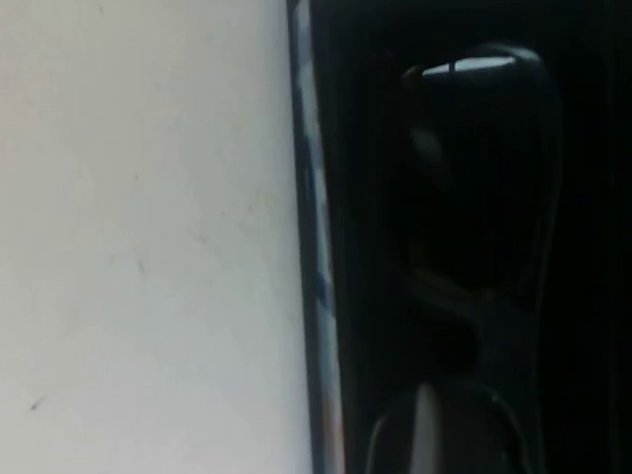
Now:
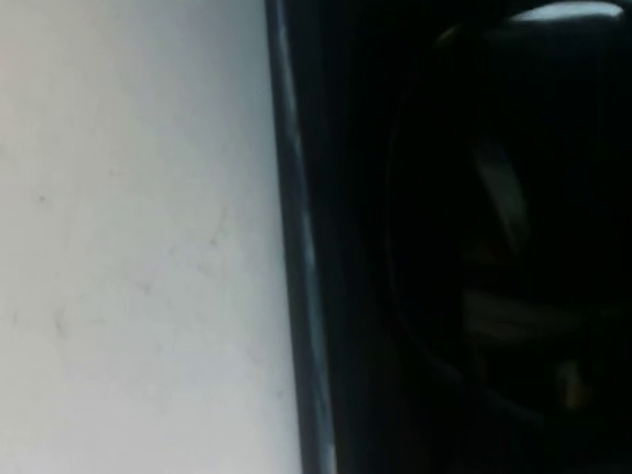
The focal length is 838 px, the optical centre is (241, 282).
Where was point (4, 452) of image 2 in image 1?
[96, 358]
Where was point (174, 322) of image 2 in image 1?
[220, 265]
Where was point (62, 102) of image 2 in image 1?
[152, 111]
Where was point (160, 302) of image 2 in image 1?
[211, 251]
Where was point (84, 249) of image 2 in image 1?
[161, 212]
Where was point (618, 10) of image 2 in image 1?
[513, 59]
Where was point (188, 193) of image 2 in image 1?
[233, 174]
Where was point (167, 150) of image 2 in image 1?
[221, 144]
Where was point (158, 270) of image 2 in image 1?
[211, 228]
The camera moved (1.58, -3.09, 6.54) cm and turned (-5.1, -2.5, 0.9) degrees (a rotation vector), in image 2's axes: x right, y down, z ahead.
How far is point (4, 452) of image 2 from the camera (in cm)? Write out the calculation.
In image 1: (96, 358)
Lens distortion: small
Corrected for the turn = (96, 358) rotated by (5.1, 2.5, -0.9) degrees = (135, 285)
Parallax in y = 285 - 452 = -167 px
Pixels from centre = 285 - 282 = 3 px
Depth = (focal length × move down - pixels from centre × move ahead) / parallax = (838 × (-3.09) - 3 × 6.54) / (-167) = (-2589.42 - 19.62) / (-167) = -2609.04 / (-167) = 15.6 cm
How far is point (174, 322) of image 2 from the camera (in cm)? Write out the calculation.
In image 1: (220, 265)
Lens distortion: small
Corrected for the turn = (220, 265) rotated by (5.1, 2.5, -0.9) degrees = (256, 190)
Parallax in y = 190 - 322 = -132 px
Pixels from centre = 190 - 282 = -92 px
Depth = (focal length × move down - pixels from centre × move ahead) / parallax = (838 × (-3.09) - (-92) × 6.54) / (-132) = (-2589.42 - (-601.68)) / (-132) = -1987.74 / (-132) = 15.1 cm
